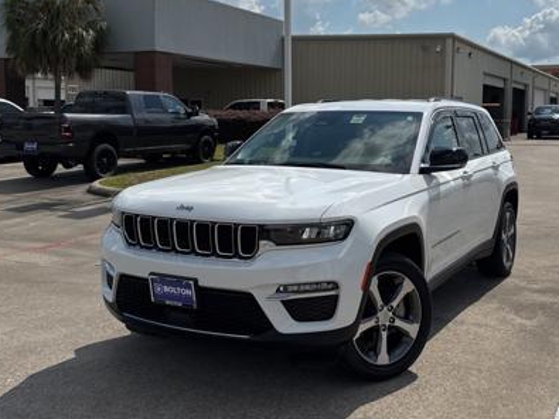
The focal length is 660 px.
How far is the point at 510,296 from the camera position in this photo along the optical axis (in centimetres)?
580

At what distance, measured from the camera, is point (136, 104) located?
14.6 m

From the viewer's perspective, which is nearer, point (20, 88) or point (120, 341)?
point (120, 341)

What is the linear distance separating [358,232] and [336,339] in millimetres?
575

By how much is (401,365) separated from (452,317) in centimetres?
133

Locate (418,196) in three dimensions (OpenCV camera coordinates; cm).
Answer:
(91, -9, 430)

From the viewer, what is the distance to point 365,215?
3.69m

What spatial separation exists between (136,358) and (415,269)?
1897 millimetres

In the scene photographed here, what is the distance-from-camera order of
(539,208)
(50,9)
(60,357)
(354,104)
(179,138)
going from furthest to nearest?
(50,9)
(179,138)
(539,208)
(354,104)
(60,357)

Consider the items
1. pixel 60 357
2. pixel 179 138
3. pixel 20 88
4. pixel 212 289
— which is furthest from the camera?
pixel 20 88

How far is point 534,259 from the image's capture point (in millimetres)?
7226

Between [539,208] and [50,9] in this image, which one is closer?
[539,208]

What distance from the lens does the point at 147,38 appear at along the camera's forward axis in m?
22.5

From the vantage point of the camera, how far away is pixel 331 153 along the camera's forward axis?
476cm

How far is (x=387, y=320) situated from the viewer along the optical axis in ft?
13.0

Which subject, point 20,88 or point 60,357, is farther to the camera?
point 20,88

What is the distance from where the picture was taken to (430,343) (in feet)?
15.2

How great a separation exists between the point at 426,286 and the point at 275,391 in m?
1.13

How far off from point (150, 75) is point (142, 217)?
19665mm

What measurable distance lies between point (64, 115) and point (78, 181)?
157cm

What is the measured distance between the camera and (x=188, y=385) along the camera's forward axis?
3997mm

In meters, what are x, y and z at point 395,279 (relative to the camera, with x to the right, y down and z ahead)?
(0.71, 0.42, 4.03)

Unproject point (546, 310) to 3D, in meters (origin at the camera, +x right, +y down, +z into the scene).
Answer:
(2.20, 0.83, 5.37)
